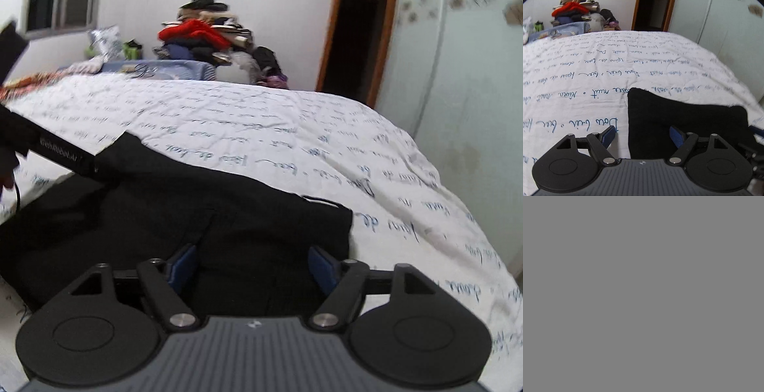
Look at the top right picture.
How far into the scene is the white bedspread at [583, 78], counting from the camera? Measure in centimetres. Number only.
22.7
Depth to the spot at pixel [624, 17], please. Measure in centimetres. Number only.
207.7
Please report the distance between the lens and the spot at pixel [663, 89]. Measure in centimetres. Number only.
24.3
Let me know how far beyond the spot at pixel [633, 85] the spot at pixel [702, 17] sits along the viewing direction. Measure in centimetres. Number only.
50.4
